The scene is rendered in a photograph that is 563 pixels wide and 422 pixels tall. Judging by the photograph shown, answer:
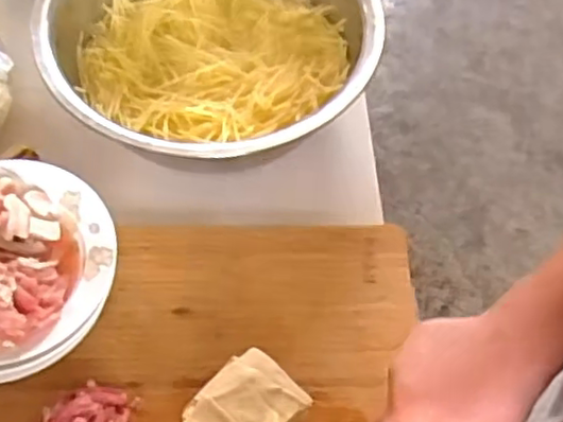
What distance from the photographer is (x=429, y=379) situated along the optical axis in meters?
0.438

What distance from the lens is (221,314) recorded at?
66.5 cm

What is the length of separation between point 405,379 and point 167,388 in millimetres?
266

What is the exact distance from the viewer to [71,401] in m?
0.578

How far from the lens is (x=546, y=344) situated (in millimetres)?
425

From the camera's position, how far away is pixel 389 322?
0.662 metres

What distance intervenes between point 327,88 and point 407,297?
25.6 centimetres

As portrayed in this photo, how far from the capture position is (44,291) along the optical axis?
0.607 metres

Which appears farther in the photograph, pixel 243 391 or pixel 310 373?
pixel 310 373

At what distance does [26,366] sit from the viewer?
0.586 metres

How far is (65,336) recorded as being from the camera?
598 millimetres

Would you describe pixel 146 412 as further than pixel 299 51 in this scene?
No

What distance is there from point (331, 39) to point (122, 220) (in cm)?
32.5

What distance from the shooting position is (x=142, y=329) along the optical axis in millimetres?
652

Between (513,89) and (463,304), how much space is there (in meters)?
0.725

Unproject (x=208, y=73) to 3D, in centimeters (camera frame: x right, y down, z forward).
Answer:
(-8.2, -15.4, 79.9)

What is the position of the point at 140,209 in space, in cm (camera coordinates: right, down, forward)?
(-14.8, 0.0, 72.8)

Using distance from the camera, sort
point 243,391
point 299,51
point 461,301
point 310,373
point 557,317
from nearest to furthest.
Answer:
point 557,317 → point 243,391 → point 310,373 → point 299,51 → point 461,301

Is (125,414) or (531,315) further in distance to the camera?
(125,414)

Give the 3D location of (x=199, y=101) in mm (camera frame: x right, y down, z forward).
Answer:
(-90, -118, 768)

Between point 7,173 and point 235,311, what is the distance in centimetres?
25.7

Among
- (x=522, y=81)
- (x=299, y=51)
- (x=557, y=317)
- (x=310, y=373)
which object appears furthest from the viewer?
(x=522, y=81)

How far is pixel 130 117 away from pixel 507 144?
4.452 ft
